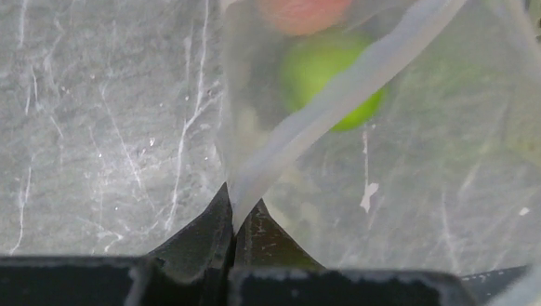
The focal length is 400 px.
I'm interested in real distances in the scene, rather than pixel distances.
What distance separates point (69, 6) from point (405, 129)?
0.31m

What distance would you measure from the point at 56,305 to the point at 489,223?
0.48 m

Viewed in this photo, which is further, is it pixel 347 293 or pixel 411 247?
pixel 411 247

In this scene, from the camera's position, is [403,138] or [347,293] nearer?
[347,293]

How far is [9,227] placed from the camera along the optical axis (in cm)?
36.6

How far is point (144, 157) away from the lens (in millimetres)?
357

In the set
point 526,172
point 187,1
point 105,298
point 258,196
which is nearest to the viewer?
point 105,298

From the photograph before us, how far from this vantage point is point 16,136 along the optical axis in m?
0.34

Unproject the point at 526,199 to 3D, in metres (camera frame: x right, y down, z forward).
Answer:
(0.269, 0.049, 0.428)

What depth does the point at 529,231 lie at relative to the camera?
445 mm

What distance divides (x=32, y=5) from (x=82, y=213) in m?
0.18

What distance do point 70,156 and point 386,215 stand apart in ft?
1.01

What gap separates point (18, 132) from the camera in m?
0.33

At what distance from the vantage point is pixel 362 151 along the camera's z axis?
0.38 meters

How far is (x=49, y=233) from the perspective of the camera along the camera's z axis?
37.4 cm

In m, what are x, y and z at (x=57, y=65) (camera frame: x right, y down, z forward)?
(-0.174, -0.071, 0.318)

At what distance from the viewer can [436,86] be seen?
14.44 inches

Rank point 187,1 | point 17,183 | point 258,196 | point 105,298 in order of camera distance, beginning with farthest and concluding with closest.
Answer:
point 17,183
point 187,1
point 258,196
point 105,298

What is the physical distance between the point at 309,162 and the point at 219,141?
86 mm

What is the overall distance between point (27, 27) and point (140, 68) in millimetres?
91

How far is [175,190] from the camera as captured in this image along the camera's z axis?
37.3cm

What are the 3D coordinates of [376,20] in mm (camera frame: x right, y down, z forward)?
(84, -105, 317)

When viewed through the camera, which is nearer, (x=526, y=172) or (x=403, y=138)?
(x=403, y=138)
